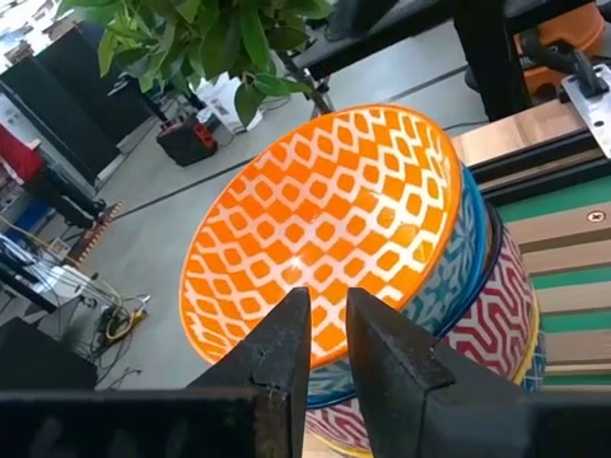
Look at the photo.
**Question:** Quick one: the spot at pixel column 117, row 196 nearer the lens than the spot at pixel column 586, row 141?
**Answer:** no

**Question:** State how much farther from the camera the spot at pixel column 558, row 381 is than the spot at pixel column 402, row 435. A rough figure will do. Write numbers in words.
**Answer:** twelve centimetres

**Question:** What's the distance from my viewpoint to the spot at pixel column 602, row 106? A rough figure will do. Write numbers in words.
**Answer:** fifty centimetres

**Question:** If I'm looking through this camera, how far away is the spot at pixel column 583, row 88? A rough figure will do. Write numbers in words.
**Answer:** fifty-four centimetres

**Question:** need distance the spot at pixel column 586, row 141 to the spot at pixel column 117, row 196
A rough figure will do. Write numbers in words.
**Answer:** four hundred sixty-eight centimetres

